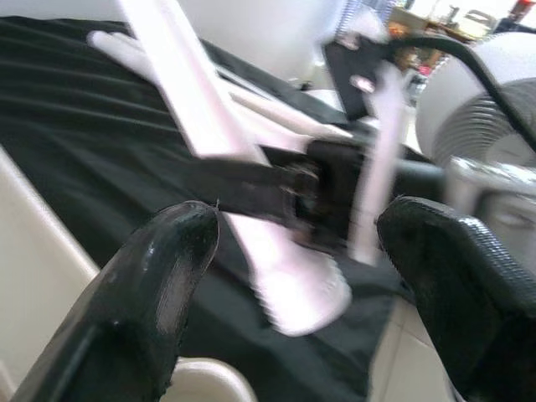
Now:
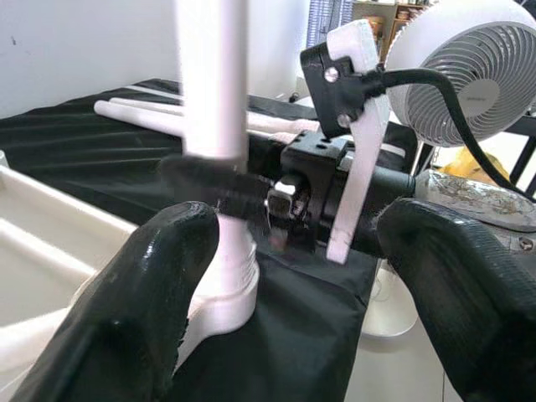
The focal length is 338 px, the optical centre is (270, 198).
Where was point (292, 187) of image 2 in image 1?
moved
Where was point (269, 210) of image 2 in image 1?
moved
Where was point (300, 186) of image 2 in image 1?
moved
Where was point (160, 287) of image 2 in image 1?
on the gripper
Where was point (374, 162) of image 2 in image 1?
moved
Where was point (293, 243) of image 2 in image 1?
moved
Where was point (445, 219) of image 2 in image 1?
on the gripper
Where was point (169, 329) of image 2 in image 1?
on the gripper
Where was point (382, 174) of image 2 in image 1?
moved
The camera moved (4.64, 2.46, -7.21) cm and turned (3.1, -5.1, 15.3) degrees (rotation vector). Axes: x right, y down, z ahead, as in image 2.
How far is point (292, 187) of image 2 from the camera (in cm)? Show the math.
Match in image 1: it moved, so can't triangulate
Depth ≈ 15.4 cm
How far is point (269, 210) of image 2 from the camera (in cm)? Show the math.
Match in image 1: it moved, so can't triangulate
Depth ≈ 15.9 cm
